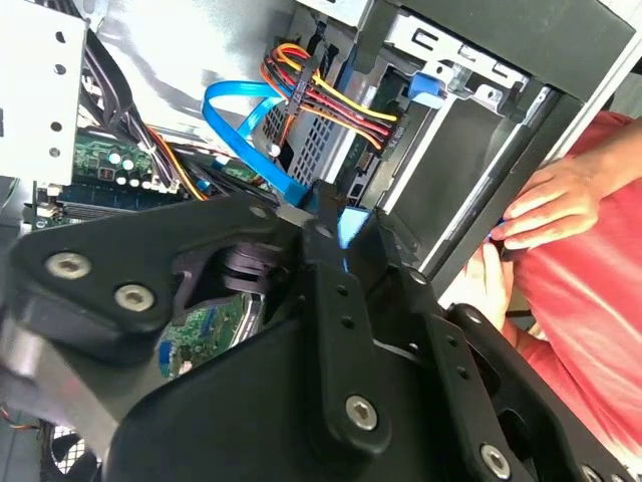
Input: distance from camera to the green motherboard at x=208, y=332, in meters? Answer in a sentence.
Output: Its depth is about 0.420 m.
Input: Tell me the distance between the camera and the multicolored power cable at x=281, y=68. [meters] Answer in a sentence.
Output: The depth is 0.178 m.
